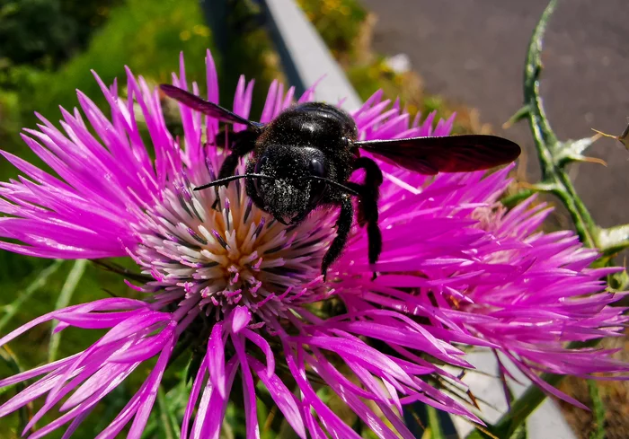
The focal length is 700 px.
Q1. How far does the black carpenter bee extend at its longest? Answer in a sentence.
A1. I make the black carpenter bee about 3.4 centimeters.

